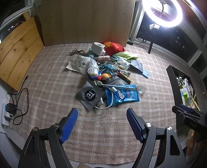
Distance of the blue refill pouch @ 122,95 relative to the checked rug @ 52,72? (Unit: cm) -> 30.6 cm
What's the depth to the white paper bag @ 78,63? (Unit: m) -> 0.305 m
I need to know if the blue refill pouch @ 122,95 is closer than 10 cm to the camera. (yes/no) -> no
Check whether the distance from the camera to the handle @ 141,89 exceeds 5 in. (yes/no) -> yes
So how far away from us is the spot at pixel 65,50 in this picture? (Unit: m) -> 0.373 m
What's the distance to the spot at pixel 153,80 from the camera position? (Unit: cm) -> 31.4 cm
